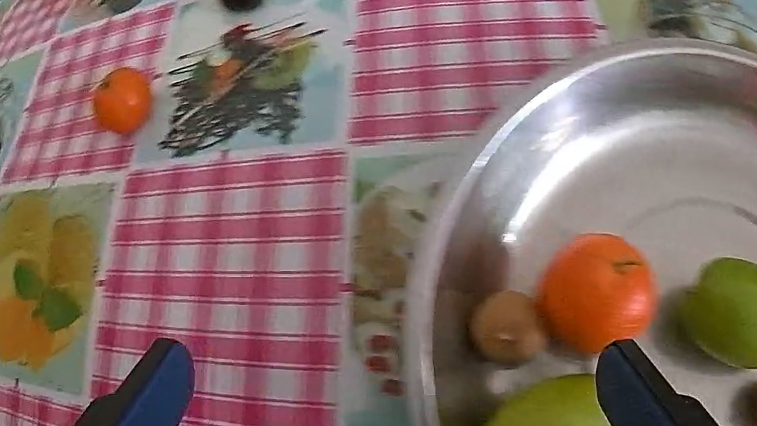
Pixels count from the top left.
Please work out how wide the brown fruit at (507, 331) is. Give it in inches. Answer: 0.9 inches
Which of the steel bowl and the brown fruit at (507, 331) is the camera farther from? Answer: the steel bowl
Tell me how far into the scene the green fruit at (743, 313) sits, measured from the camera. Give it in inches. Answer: 5.2 inches
